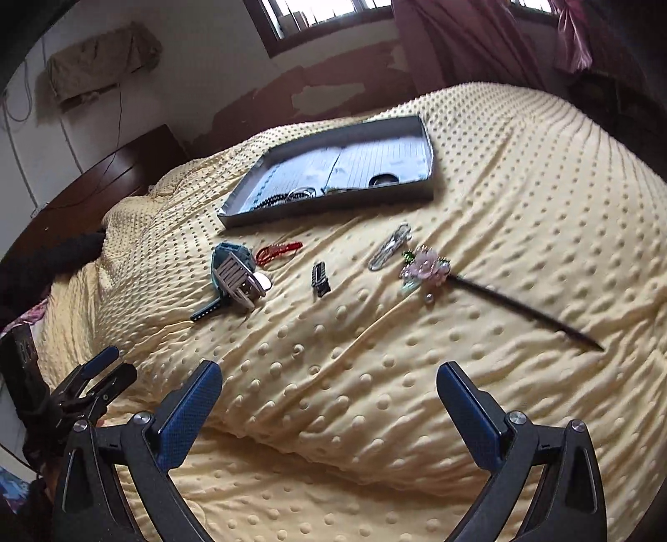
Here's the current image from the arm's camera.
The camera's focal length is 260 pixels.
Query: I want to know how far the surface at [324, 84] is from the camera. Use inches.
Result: 36.6
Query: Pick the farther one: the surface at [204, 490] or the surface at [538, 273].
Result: surface at [204, 490]
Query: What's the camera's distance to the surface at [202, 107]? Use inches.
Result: 43.8
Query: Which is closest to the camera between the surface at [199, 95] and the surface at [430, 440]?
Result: surface at [430, 440]
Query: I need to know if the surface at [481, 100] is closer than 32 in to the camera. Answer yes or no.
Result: yes
